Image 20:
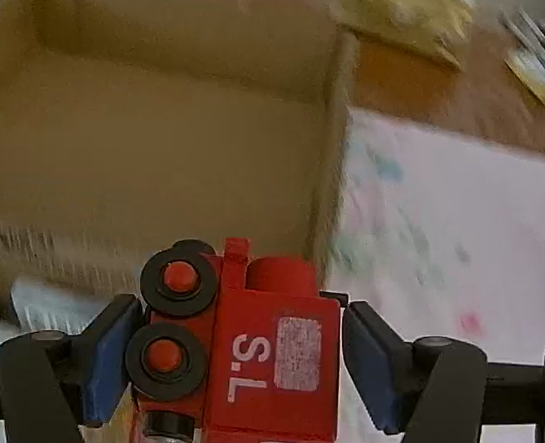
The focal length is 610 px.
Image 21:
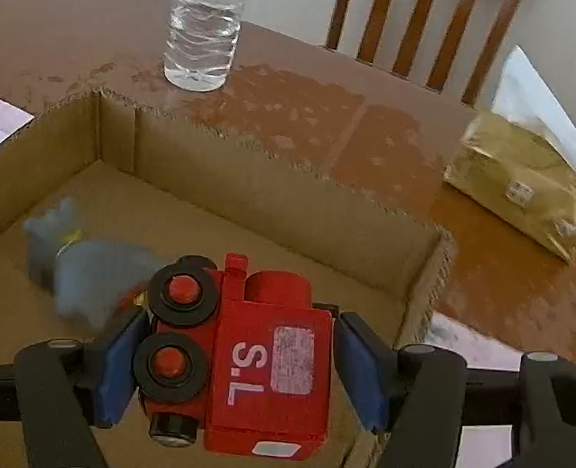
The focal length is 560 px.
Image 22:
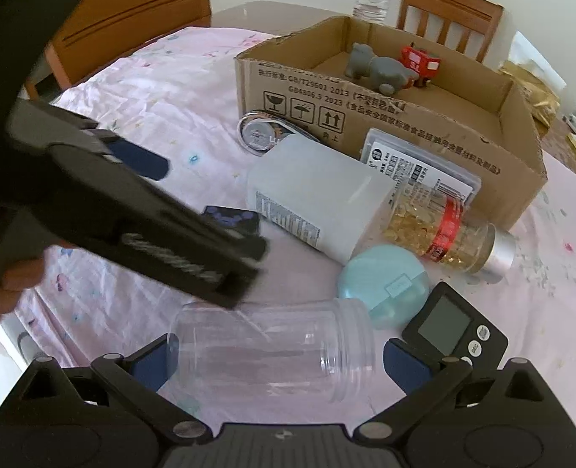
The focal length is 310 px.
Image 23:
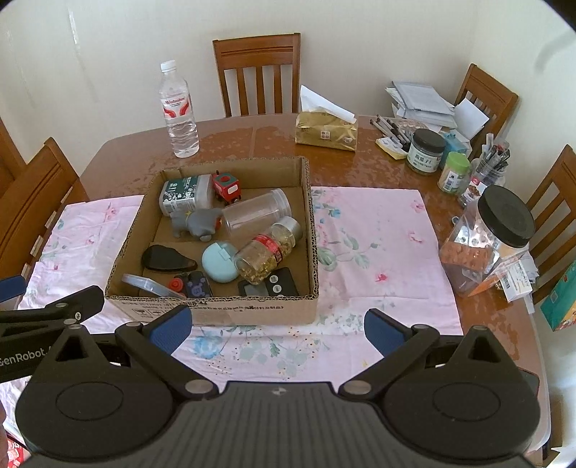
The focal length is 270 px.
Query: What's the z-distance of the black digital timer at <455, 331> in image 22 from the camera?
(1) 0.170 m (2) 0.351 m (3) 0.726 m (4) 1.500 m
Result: 1
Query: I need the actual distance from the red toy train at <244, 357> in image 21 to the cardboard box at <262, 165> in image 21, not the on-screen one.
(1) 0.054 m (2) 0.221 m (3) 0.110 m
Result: 2
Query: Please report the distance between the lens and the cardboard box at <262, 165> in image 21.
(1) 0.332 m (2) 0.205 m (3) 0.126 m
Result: 1
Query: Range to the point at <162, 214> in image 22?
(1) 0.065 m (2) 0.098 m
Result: 2
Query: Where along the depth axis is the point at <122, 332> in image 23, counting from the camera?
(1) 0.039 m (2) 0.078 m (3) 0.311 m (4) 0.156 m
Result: 2
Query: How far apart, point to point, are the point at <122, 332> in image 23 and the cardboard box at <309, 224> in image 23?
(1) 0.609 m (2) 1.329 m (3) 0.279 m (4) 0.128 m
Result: 3
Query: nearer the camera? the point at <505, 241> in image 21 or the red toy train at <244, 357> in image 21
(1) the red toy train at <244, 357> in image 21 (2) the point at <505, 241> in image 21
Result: 1
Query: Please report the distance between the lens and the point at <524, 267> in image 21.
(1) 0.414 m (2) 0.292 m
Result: 1
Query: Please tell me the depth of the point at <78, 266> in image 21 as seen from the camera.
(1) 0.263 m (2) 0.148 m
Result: 1
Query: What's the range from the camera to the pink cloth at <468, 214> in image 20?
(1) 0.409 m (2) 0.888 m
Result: 1
